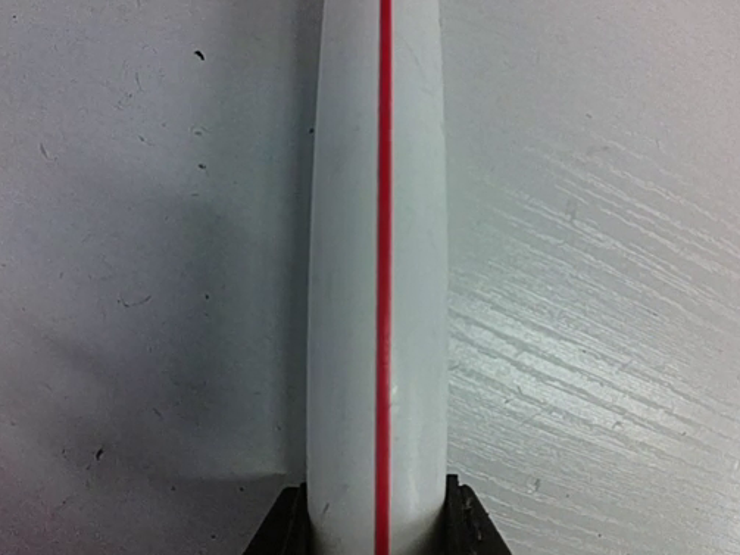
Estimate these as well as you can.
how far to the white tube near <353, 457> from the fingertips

28 mm

